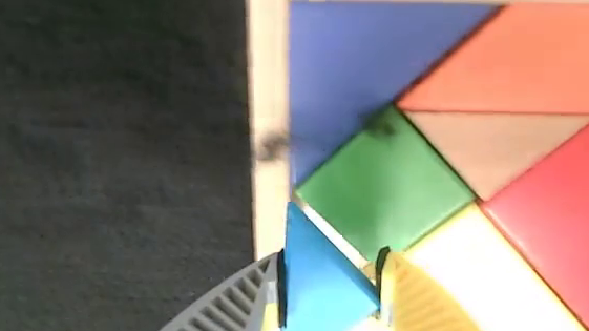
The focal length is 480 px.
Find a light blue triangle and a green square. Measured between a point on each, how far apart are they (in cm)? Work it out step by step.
Light blue triangle: at (316, 302), depth ≈ 11.7 cm
Green square: at (383, 190), depth ≈ 13.0 cm
Offset in the image plane ≈ 3.3 cm
Depth offset = 13.0 − 11.7 = 1.3 cm
Straight-line distance = √(offset in the image plane² + depth offset²) = √(3.3² + 1.3²) = 3.5 cm
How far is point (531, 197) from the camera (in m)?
0.131
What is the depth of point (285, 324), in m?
0.119
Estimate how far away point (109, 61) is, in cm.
12.4
